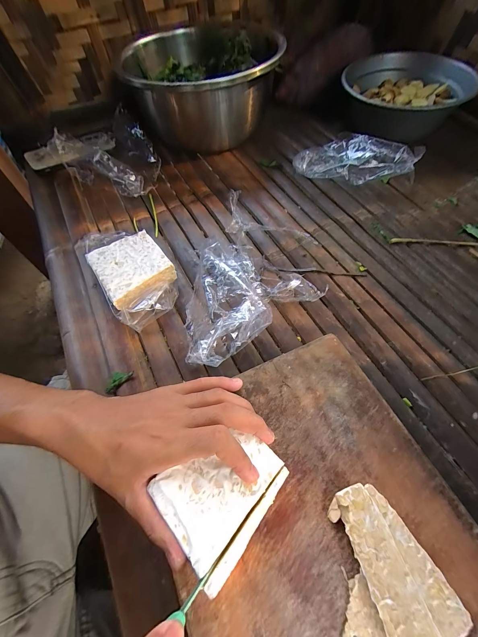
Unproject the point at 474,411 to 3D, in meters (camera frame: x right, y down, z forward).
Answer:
(0.254, 0.100, 0.270)

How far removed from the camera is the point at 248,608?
0.176 m

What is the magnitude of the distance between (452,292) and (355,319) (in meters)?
0.149

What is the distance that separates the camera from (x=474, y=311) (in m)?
0.329

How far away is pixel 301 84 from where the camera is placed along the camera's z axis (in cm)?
53.9

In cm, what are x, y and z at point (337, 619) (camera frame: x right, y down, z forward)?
(7.0, 21.3, 17.7)

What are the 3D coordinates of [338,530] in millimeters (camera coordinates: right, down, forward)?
(82, 174, 206)

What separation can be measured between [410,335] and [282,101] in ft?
1.931

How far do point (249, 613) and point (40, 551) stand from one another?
252 millimetres

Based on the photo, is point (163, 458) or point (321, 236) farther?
point (321, 236)

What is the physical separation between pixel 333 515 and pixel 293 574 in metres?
0.051

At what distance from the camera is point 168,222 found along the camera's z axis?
418 mm

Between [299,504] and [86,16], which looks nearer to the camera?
[299,504]

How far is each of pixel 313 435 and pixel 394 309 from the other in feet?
0.684

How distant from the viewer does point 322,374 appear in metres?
0.263

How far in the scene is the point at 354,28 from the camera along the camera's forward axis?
532 millimetres

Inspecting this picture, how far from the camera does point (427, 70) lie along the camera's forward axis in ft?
1.672

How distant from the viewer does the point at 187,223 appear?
0.431 metres

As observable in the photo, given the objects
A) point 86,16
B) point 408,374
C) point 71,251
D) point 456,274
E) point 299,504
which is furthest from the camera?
point 86,16

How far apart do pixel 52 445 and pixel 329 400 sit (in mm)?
243

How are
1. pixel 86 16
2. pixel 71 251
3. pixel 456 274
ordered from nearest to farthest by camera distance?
1. pixel 456 274
2. pixel 71 251
3. pixel 86 16

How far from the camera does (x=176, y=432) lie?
0.191 meters

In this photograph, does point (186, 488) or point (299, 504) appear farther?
point (299, 504)
